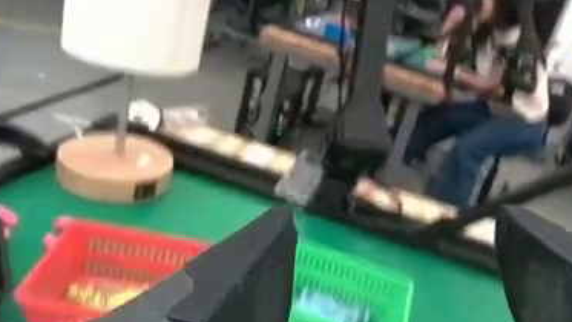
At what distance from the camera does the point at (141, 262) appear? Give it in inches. roughly 19.3 in
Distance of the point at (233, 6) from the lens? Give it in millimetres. roughly 3751 mm
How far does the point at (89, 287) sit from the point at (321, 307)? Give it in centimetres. roughly 22.0 cm
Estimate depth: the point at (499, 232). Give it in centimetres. roughly 9.9 cm
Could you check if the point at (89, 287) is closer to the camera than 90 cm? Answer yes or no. yes
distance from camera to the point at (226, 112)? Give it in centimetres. roughly 295.3 cm
